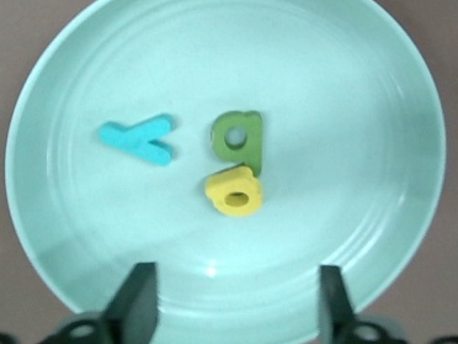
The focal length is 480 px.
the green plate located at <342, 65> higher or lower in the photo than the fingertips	higher
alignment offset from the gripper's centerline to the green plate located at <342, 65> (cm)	right 4.5 / up 7.6
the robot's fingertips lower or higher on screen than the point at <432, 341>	higher
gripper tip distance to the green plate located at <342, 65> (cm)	11.3
